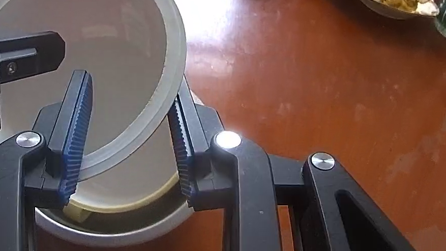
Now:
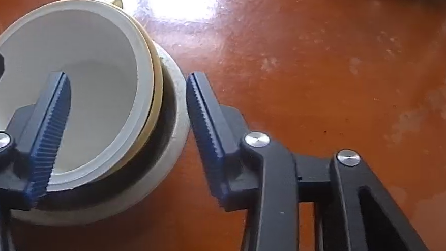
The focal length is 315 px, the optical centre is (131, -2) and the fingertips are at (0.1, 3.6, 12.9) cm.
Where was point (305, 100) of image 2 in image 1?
[313, 142]
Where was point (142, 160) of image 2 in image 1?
[165, 201]
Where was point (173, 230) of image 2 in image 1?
out of view
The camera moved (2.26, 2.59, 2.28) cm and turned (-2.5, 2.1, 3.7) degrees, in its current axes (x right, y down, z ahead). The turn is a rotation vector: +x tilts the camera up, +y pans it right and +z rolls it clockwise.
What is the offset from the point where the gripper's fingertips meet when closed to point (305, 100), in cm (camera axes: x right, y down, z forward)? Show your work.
Same point in image 1: (313, 142)
Lens distortion: too large to triangulate
Depth ≈ 20.1 cm
Right of the camera ≈ 13.0 cm
Down from the camera ≈ 7.6 cm
From the fingertips = (right, down, depth) - fingertips = (13.0, 7.6, 20.1) - (0.1, 3.6, 12.9) = (12.9, 4.0, 7.2) cm
Between the fingers? no
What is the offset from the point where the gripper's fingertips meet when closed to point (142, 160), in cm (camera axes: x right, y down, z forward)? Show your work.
Same point in image 1: (165, 201)
Lens distortion: too large to triangulate
Depth ≈ 14.3 cm
Right of the camera ≈ 0.5 cm
Down from the camera ≈ 8.1 cm
From the fingertips = (right, down, depth) - fingertips = (0.5, 8.1, 14.3) - (0.1, 3.6, 12.9) = (0.4, 4.5, 1.4) cm
Between the fingers? no
